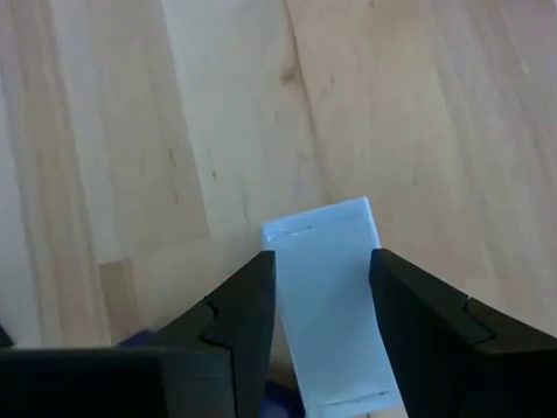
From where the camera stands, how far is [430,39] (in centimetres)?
12.8

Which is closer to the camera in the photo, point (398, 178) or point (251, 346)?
point (251, 346)

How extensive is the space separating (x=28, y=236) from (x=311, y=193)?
110mm

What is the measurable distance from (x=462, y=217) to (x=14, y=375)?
0.122 metres

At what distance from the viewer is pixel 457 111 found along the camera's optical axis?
12.5 centimetres

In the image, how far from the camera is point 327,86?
0.435 feet

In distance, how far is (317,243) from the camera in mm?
119

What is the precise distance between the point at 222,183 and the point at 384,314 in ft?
0.238

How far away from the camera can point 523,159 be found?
12.0 cm

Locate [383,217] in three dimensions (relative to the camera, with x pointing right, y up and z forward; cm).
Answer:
(3.5, -0.3, 12.7)

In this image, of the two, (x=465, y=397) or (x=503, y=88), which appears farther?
(x=503, y=88)

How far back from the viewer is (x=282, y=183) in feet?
0.437

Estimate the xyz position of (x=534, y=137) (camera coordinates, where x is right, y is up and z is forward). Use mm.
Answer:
(84, 24, 120)

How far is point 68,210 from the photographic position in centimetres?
14.7

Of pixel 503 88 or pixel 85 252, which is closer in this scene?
pixel 503 88

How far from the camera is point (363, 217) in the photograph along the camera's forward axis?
116 millimetres

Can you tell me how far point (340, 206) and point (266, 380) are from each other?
0.202 feet

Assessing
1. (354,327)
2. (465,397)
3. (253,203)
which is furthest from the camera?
(253,203)

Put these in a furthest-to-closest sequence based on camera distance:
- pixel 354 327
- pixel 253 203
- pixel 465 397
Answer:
1. pixel 253 203
2. pixel 354 327
3. pixel 465 397

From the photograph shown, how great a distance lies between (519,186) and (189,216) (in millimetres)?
112

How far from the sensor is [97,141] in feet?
0.478

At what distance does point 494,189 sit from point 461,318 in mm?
73

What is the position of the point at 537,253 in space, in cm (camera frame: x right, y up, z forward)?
(8.4, -1.5, 11.8)
